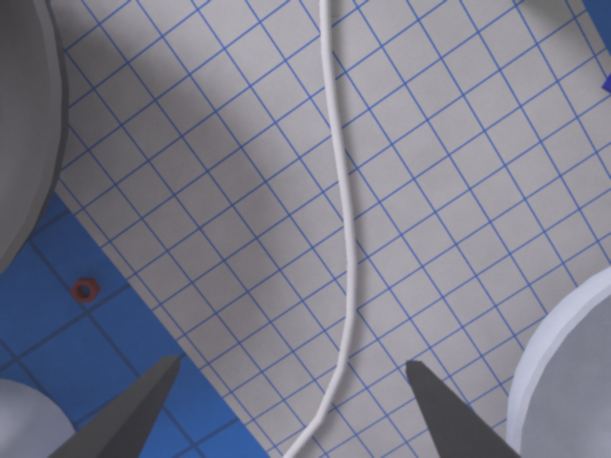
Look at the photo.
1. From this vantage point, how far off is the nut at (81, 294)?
The nut at (81, 294) is at a depth of 0.185 m.
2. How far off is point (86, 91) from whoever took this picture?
Along the camera's viewing axis, point (86, 91) is 0.171 m out.
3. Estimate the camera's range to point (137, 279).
Along the camera's viewing axis, point (137, 279) is 0.186 m out.
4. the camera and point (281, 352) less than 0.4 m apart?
yes
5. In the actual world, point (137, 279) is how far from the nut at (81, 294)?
The straight-line distance between point (137, 279) and the nut at (81, 294) is 0.025 m.
